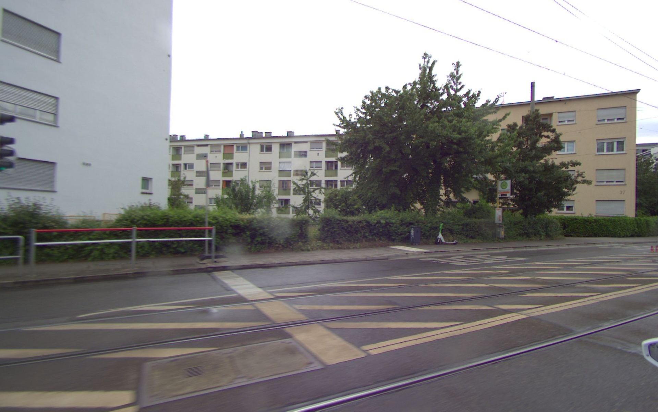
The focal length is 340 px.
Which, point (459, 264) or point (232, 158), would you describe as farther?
point (232, 158)

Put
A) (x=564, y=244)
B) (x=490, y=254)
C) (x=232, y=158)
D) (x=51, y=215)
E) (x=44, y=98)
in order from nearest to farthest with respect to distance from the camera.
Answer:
(x=51, y=215)
(x=490, y=254)
(x=44, y=98)
(x=564, y=244)
(x=232, y=158)

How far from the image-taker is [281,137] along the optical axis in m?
52.1

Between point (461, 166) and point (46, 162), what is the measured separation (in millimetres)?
20197

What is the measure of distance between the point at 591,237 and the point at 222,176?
158 feet

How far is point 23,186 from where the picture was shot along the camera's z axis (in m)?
13.9

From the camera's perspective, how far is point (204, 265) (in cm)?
958

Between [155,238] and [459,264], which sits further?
[155,238]

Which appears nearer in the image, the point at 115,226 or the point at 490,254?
the point at 115,226

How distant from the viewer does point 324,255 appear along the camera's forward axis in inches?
458

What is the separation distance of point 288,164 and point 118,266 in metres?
44.4

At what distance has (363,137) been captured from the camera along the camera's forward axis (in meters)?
19.4

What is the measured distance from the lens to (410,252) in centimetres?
1355

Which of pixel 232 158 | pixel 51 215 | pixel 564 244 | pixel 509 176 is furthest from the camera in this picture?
pixel 232 158

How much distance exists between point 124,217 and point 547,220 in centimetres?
2466

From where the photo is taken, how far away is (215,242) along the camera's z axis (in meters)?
12.3

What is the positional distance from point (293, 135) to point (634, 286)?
47655 mm

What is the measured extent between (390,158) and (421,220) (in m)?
4.18

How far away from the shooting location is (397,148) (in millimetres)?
21647

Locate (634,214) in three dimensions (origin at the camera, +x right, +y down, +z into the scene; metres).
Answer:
(25.81, 0.48, 28.77)

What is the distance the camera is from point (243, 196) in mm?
21545

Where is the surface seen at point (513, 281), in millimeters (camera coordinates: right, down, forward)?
(4104, 1574, 7618)

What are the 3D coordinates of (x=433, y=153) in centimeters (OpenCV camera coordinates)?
(595, -307, 1970)
